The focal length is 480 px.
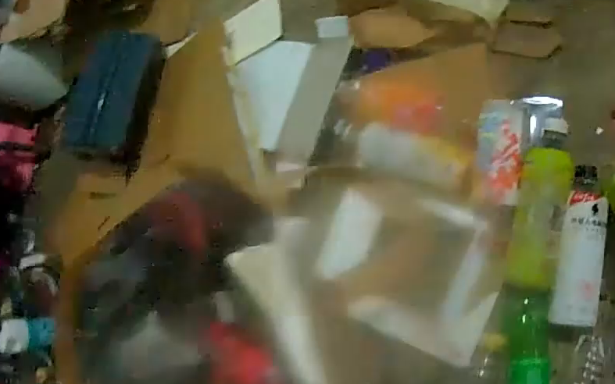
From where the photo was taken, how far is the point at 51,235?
119.4cm

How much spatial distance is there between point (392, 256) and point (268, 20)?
526 millimetres

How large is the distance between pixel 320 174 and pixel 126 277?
0.374 m

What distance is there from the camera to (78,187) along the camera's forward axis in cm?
108.6

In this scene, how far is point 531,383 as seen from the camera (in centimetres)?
53.0

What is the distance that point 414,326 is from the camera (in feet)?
2.035

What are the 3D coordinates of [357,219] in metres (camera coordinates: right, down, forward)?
(0.072, 0.039, 0.685)

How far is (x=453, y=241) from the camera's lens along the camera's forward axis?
2.019ft

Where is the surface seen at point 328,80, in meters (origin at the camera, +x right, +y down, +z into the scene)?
(0.026, -0.177, 0.753)

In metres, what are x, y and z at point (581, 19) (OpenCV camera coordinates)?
(0.375, -0.281, 0.600)

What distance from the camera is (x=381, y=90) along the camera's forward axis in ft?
2.179

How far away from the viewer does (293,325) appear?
0.275m

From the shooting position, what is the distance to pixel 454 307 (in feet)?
1.974

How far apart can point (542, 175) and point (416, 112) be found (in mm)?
189

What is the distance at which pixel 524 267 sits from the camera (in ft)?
1.841
